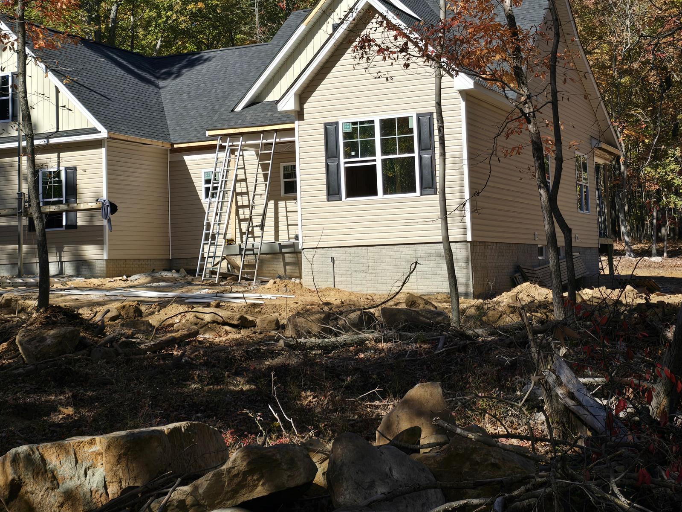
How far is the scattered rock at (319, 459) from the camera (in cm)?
545.3
